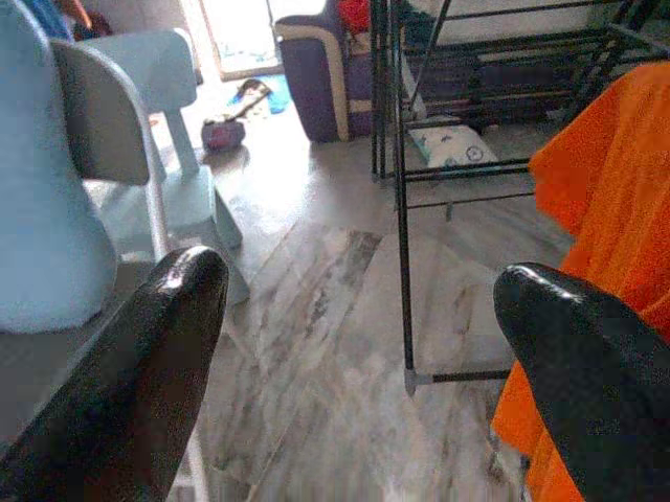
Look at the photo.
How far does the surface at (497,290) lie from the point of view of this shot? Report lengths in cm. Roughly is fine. 11 centimetres
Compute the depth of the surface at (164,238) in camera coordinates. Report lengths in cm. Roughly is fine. 57 centimetres
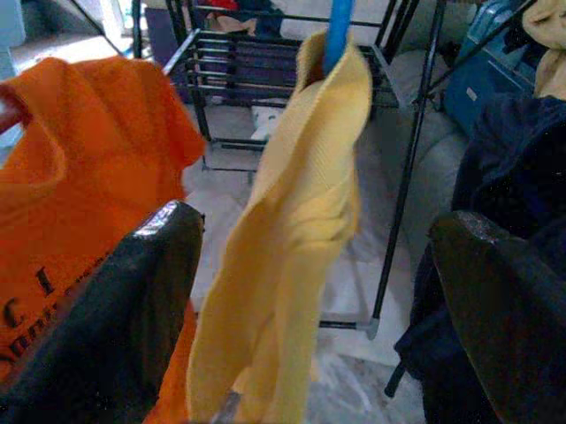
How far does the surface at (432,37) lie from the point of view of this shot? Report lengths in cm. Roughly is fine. 63 centimetres
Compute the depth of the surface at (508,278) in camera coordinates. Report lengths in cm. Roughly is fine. 7 centimetres
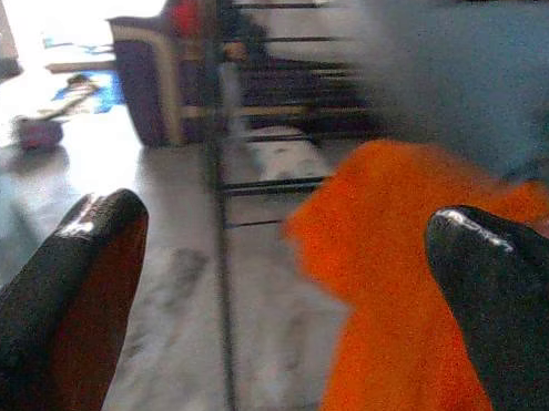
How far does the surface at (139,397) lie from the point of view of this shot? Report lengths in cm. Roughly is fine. 85 centimetres
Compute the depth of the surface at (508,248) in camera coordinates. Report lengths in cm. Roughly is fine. 8 centimetres
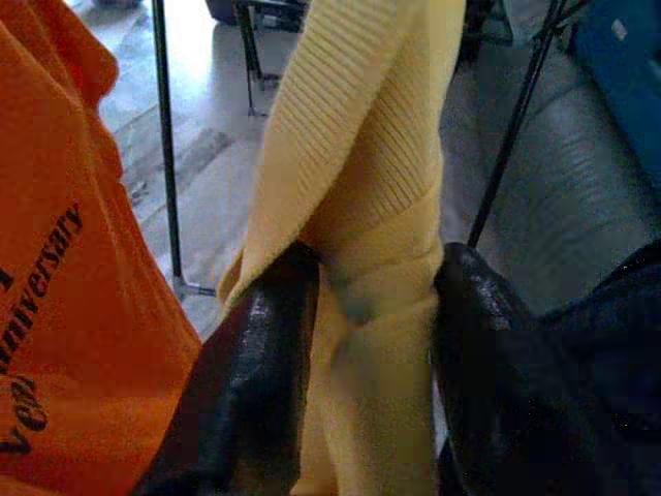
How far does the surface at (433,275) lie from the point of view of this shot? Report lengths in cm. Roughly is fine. 8 centimetres
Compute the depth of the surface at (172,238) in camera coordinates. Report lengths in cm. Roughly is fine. 77 centimetres
